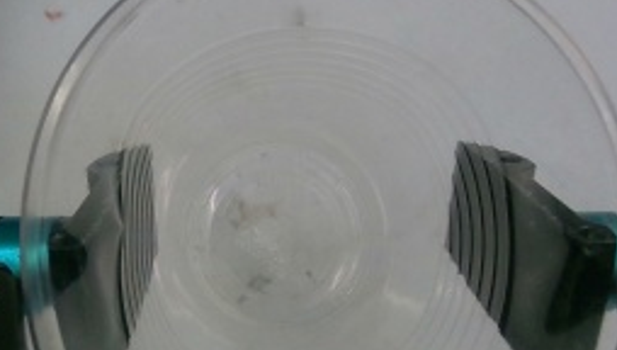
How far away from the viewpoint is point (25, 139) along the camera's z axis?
246 millimetres

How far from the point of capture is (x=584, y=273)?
64 mm

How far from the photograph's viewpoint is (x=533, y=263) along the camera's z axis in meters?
0.074

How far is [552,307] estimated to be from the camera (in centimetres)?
6.9

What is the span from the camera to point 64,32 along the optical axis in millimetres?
273

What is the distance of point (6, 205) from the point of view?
233 millimetres

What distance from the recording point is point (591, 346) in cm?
6.6
